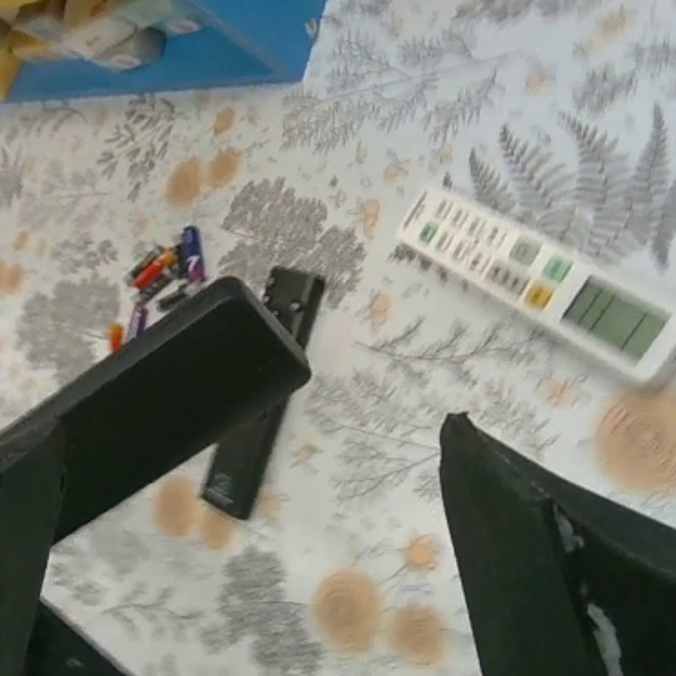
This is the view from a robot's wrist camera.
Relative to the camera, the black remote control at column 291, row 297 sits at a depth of 42.4 centimetres.
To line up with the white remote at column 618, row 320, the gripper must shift right.
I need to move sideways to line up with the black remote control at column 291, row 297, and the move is 2.0 centimetres to the right.
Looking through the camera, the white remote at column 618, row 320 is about 29.3 centimetres away.
